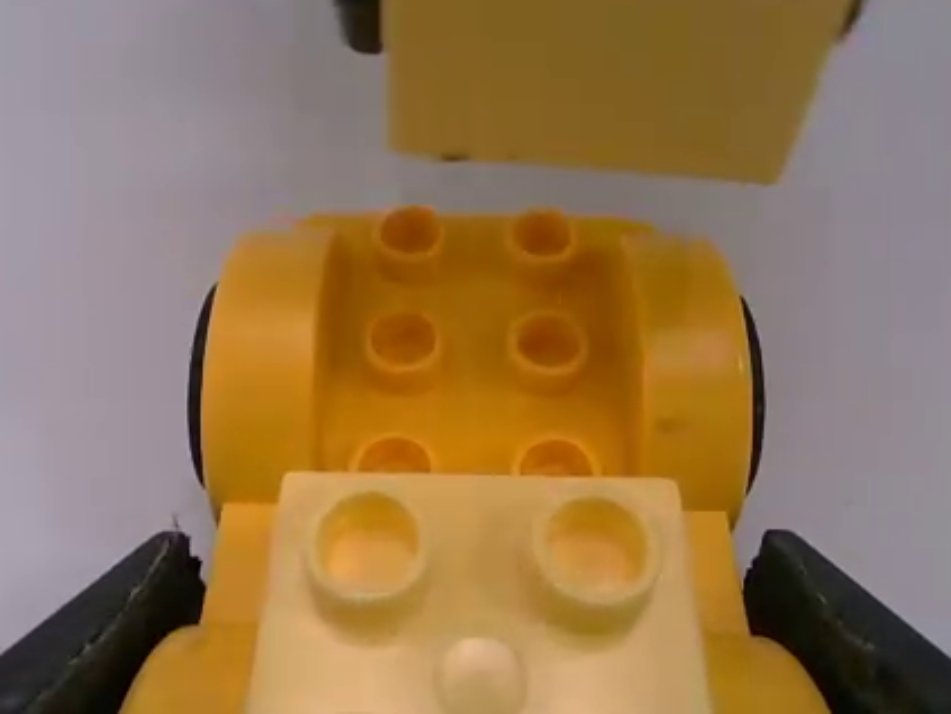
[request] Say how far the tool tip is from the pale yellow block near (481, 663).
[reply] About 3.7 centimeters.
